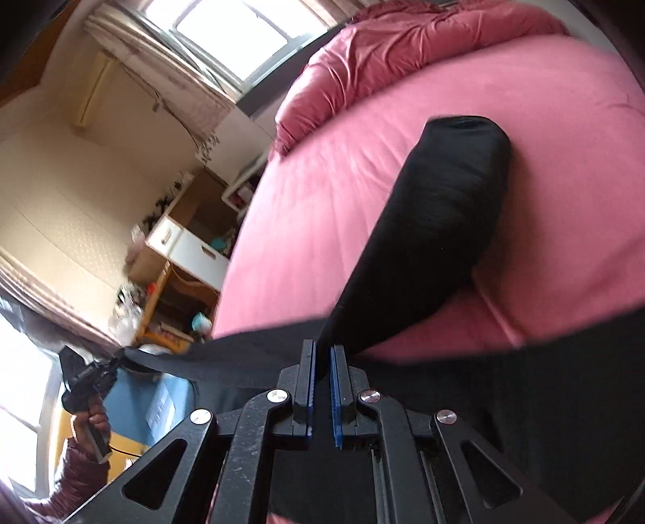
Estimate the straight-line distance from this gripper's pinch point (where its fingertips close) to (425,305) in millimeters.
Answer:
109

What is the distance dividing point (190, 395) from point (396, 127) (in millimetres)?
1016

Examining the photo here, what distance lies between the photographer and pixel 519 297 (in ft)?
0.537

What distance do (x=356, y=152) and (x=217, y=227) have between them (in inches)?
73.39

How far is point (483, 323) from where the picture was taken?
0.173 metres

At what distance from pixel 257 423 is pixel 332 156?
656 mm

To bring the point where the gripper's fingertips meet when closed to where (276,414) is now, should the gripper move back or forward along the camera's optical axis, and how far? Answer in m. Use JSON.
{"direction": "back", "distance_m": 0.059}

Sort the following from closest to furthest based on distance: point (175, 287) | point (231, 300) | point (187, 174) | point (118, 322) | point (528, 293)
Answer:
point (528, 293), point (231, 300), point (118, 322), point (175, 287), point (187, 174)

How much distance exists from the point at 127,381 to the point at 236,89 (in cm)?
206.6

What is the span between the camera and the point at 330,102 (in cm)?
79.4

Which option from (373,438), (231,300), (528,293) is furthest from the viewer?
(231,300)

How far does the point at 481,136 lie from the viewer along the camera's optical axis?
180mm

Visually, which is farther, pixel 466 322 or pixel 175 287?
pixel 175 287

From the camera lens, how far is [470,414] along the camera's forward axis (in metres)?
0.134

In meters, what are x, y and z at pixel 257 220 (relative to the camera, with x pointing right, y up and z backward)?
(-0.187, 0.174, -0.703)

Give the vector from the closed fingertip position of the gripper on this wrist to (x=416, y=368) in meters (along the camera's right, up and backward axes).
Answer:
(0.076, -0.035, -0.053)

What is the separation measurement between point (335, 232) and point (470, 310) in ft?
0.855

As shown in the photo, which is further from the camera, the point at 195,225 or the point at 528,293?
the point at 195,225

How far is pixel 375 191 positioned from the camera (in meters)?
0.390

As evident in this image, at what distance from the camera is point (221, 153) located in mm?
1604

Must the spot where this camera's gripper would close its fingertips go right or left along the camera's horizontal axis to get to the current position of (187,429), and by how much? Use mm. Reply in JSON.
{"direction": "left", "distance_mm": 41}

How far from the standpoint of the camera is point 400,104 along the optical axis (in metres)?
0.536

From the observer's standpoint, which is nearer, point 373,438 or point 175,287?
point 373,438

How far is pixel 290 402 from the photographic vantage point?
0.247ft

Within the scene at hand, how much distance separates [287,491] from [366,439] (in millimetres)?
194

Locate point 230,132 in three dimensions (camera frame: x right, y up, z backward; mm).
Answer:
(-651, 1064, -1480)

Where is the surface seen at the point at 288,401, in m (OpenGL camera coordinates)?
(-0.011, -0.040, -0.074)
